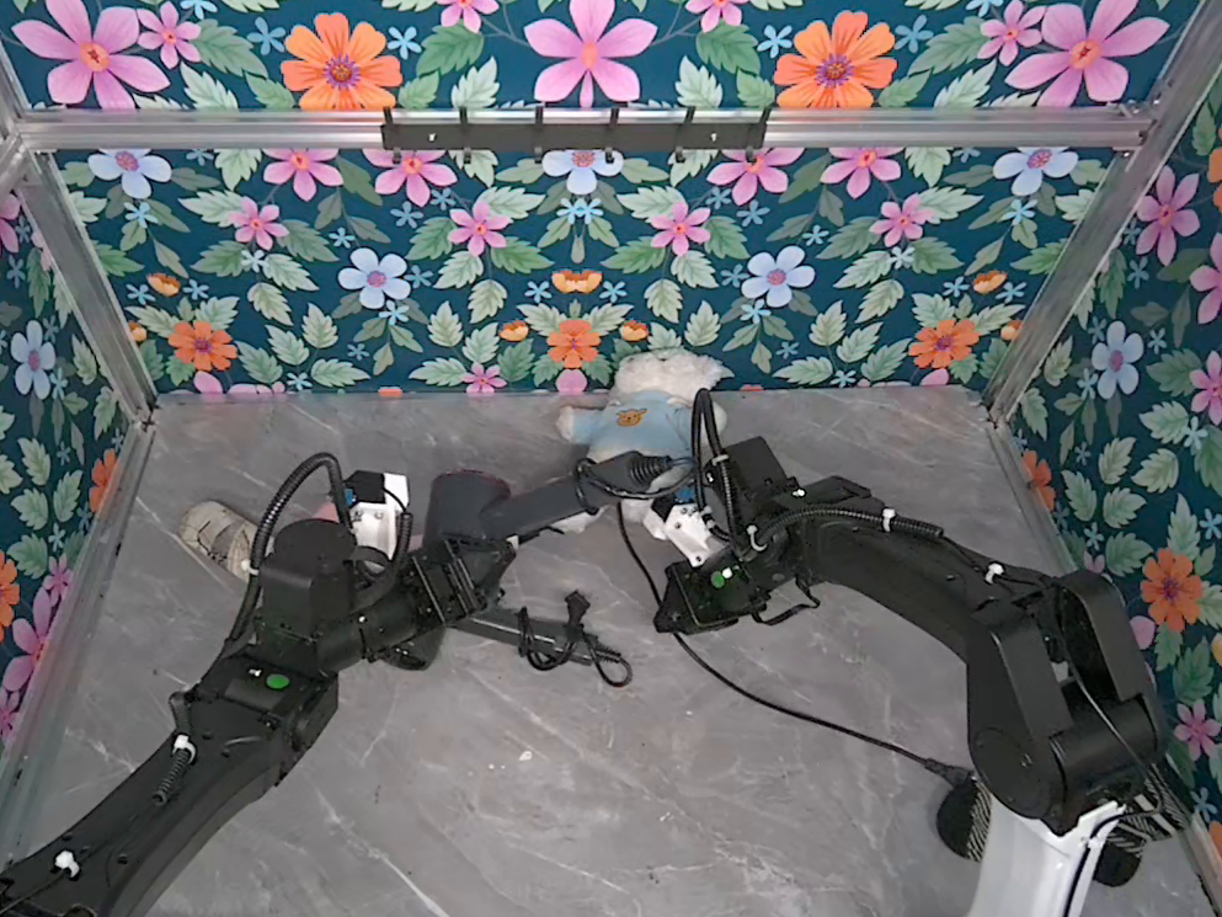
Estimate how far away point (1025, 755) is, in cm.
51.4
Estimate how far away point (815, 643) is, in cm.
99.4
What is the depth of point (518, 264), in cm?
110.4
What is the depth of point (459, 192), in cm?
102.6
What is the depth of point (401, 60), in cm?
90.9
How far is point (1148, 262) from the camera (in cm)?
98.5
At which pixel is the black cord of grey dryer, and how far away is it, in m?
(613, 668), 0.961 m
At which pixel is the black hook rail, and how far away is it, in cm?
(538, 138), 92.2 cm
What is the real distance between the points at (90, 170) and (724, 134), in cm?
69.2
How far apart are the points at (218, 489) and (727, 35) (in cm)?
77.7
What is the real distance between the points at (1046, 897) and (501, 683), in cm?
53.0
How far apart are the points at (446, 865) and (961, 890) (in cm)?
47.9
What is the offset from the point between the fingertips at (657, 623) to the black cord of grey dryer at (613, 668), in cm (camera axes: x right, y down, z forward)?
-4.5, 5.1, 1.8
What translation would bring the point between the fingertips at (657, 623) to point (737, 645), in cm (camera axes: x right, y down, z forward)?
9.5, 3.2, 4.8
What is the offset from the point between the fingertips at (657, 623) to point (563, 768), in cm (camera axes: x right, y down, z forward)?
-10.1, 14.1, -3.5
